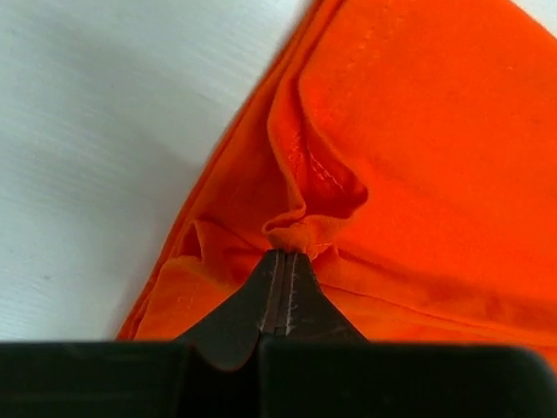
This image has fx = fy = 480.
**The surface at (33, 202) is less than 44 cm from camera, true? (Y/N)**
Y

**If you measured from the camera, would the surface at (340, 131) or the surface at (42, 27) be closer? Reply in plain English.**
Looks like the surface at (42, 27).

**Camera-to-surface at (79, 38) range in centimeters? Reply in plain English.**
Roughly 14.9 cm from the viewpoint.

**how far away is the surface at (96, 46) from the camera in this shot
I need it in centimeters. Reply in plain English.**
About 15.1 cm from the camera.

**What depth would a depth sensor at the camera report for the surface at (352, 137) in centimeters? Reply in plain English.**
The depth is 17.4 cm.

**Distance from the surface at (79, 38) to the surface at (33, 202) in centimeters? Reply in plain English.**
They're about 6.6 cm apart.

